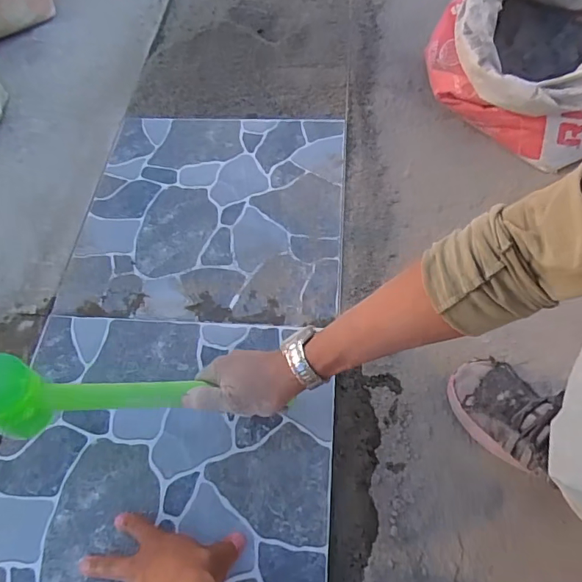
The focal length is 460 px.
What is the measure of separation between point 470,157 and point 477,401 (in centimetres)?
43.0

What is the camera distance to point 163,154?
0.777 metres

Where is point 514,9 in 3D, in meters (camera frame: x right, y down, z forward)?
(0.381, -0.480, 0.782)

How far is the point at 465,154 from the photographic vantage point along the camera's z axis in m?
0.775

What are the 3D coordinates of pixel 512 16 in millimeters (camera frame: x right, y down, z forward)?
(380, -471, 787)

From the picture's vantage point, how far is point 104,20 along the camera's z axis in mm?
938

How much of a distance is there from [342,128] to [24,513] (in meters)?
0.703

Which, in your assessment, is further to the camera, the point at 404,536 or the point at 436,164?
the point at 436,164

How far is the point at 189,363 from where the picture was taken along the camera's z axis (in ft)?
1.943

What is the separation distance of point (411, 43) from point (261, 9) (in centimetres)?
30.6

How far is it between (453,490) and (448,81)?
2.008ft

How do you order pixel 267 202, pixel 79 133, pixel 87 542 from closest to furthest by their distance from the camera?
1. pixel 87 542
2. pixel 267 202
3. pixel 79 133

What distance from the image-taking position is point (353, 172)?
2.435 feet

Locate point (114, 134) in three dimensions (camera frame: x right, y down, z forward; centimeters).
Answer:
(-31.0, -27.4, 80.4)

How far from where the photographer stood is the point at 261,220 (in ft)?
2.300

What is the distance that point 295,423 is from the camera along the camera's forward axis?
0.546 m

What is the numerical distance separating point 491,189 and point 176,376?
22.01 inches

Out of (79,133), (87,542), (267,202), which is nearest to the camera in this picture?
(87,542)

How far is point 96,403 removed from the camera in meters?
0.468

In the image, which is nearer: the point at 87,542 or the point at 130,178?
the point at 87,542

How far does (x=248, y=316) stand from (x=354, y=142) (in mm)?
363

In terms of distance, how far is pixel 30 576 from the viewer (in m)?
0.488

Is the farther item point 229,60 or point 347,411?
point 229,60
